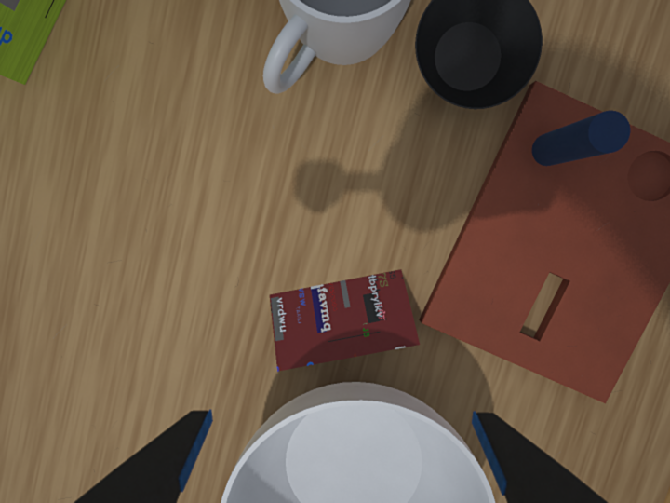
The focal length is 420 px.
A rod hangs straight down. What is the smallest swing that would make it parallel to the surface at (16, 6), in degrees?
0 degrees
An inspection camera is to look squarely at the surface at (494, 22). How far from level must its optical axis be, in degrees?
39 degrees
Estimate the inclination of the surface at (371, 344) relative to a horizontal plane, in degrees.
29 degrees
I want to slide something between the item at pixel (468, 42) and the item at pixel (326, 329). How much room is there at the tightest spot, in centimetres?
12.0 centimetres
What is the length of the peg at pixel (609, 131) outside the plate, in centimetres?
6.7 centimetres
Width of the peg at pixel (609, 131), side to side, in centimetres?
2.3 centimetres
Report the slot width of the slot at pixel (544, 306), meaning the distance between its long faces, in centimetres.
1.7 centimetres
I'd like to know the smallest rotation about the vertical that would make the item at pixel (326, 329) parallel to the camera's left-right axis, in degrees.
11 degrees
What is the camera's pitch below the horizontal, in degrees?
84 degrees
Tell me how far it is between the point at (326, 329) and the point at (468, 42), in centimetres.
22.7 centimetres
